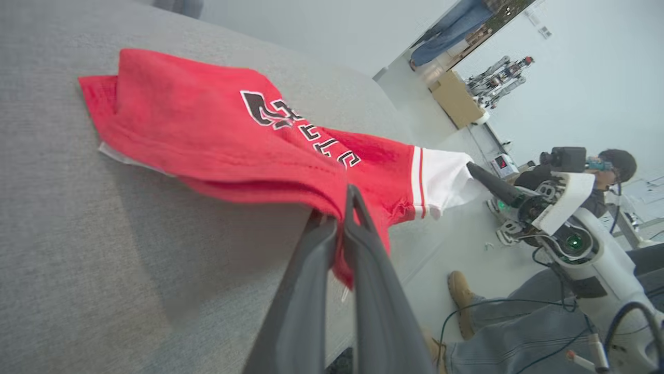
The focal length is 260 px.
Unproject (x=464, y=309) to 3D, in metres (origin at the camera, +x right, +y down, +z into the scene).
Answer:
(0.560, 0.554, 1.054)

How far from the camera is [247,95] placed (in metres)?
0.274

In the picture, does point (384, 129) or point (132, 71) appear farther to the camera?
point (384, 129)

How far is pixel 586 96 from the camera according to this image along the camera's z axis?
301.6cm

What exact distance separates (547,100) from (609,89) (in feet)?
2.108

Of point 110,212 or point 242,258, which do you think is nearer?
point 110,212

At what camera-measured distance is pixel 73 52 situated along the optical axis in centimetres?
22.0

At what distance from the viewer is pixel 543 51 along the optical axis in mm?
3172

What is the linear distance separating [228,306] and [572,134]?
4411 millimetres

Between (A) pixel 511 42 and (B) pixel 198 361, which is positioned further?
(A) pixel 511 42

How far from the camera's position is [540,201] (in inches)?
11.45

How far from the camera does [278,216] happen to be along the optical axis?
0.281 metres

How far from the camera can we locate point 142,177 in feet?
0.690

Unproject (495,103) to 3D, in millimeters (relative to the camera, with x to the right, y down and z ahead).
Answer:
(2223, -1025, 3396)

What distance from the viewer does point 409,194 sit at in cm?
30.9

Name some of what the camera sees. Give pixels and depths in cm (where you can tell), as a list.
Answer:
- shoe (462, 302): 109.1 cm
- garment (207, 135)
- person (612, 167)

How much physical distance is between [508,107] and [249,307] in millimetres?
4298

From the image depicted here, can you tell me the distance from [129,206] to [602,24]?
470.2cm
